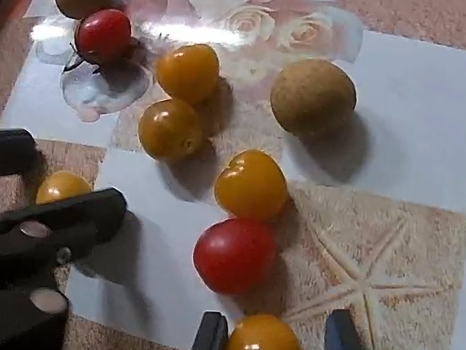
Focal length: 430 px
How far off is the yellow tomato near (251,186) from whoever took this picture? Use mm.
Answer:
Its depth is about 124 mm.
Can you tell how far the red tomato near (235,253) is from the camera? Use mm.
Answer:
Depth: 118 mm.
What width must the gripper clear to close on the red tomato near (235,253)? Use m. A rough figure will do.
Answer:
I'd estimate 0.02 m.
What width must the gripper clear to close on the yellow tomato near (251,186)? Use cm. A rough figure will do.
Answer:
The yellow tomato near (251,186): about 2 cm.
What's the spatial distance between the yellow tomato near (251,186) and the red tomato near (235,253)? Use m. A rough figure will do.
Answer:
approx 0.02 m
